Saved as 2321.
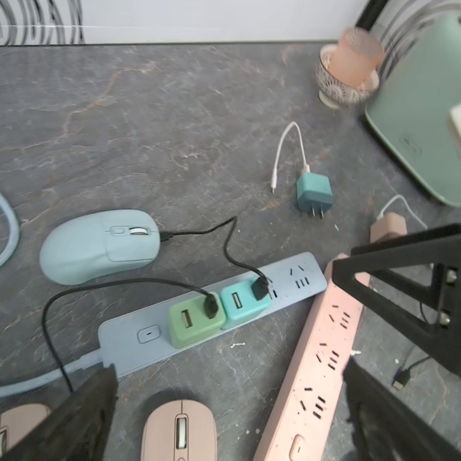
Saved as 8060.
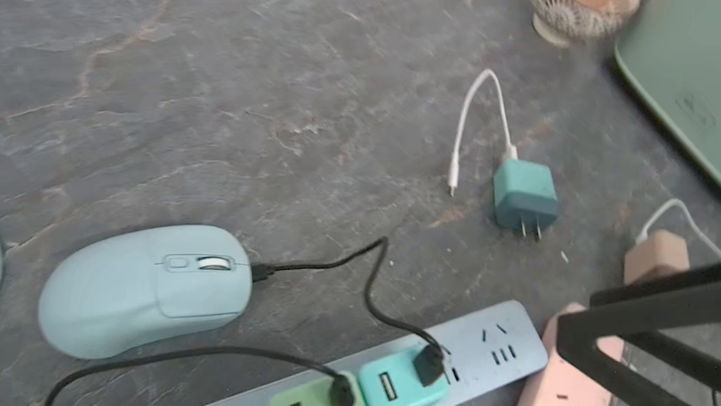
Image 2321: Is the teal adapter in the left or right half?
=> Right
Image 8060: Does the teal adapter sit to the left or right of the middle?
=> Right
